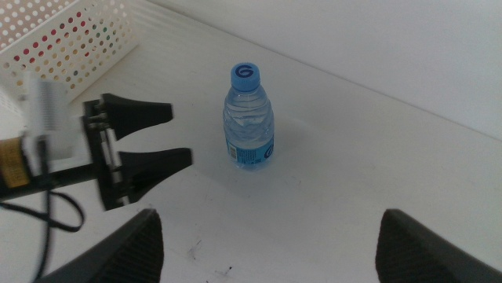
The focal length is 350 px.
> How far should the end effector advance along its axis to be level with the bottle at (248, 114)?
In the pointing direction, the distance still to close between the jaws and the bottle at (248, 114) is 11.4 inches.
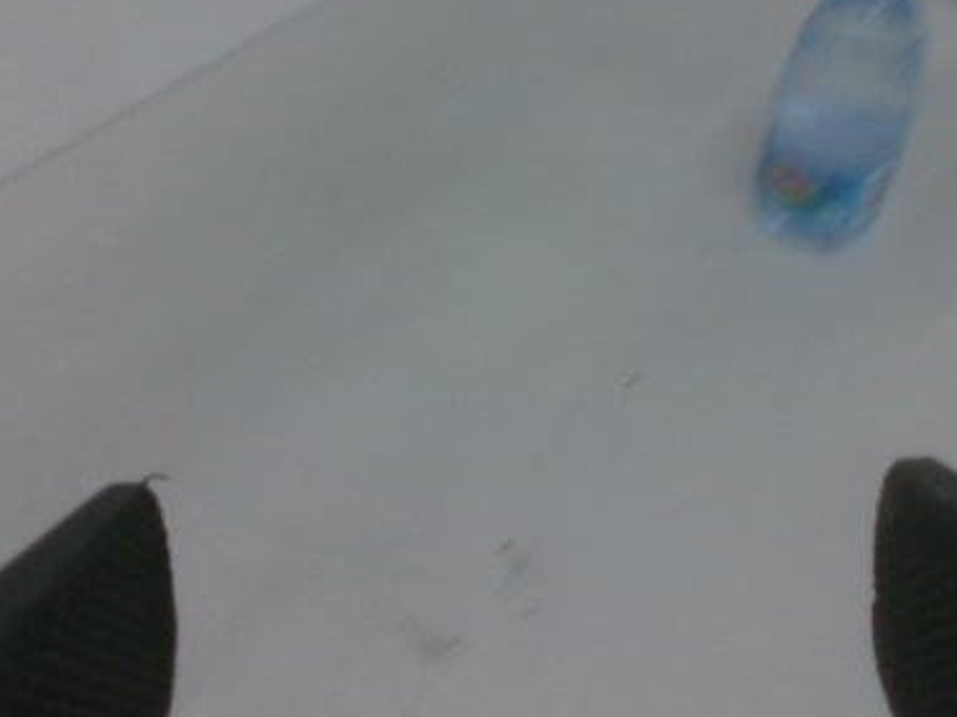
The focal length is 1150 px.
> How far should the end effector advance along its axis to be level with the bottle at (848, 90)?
In the pointing direction, the distance still to close between the jaws and the bottle at (848, 90) is 15.9 inches.
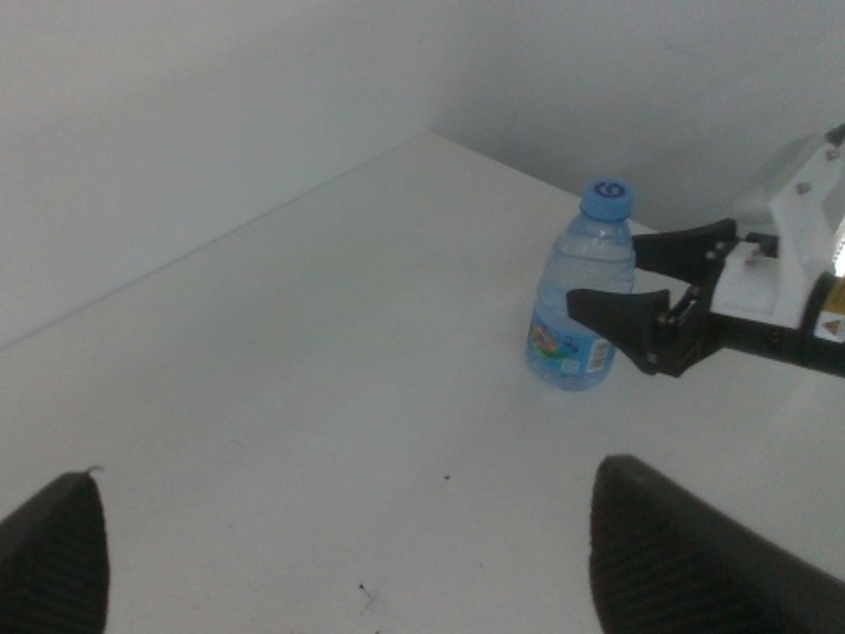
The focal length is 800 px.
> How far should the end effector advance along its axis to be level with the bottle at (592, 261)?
In the pointing direction, the distance still to close between the jaws and the bottle at (592, 261) is 15.8 inches.
